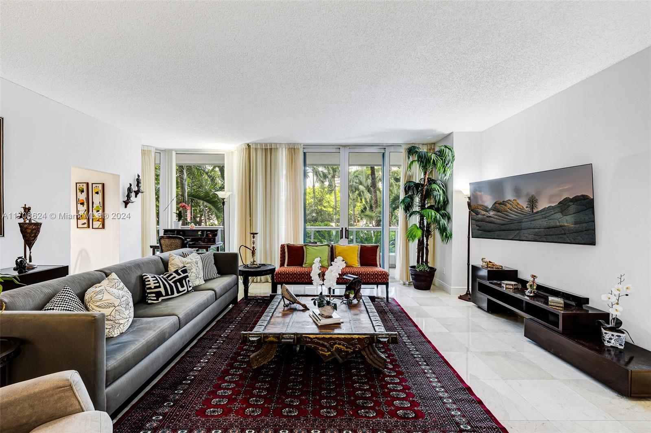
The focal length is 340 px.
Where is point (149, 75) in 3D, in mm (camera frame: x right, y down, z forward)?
(-1673, -1343, 3250)

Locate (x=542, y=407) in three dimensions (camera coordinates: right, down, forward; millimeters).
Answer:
(1417, 1250, 2240)

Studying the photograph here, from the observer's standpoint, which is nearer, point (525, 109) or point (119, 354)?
point (119, 354)

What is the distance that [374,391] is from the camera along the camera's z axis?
2.44 meters

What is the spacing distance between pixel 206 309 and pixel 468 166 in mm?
4351

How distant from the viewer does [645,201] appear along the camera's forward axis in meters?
2.71

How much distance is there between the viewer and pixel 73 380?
1.38 m

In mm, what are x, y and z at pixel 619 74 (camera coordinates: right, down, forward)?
(2510, -1218, 2930)

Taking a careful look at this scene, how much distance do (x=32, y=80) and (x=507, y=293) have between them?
5.58 meters

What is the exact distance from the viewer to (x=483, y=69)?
3.09m

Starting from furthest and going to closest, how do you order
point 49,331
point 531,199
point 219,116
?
point 219,116 → point 531,199 → point 49,331

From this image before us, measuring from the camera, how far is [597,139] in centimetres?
317

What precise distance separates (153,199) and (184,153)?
1078 mm

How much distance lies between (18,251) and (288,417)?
133 inches

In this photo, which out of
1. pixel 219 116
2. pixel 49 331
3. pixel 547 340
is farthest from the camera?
pixel 219 116

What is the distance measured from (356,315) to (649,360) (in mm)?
2140

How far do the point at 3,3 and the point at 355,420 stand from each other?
341 cm

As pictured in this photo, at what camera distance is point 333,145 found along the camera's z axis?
21.3 feet

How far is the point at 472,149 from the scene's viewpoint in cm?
543

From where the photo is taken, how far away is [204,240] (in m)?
6.11

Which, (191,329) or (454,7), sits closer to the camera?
(454,7)

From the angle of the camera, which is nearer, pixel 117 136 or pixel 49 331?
pixel 49 331

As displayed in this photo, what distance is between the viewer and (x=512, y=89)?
3584 millimetres
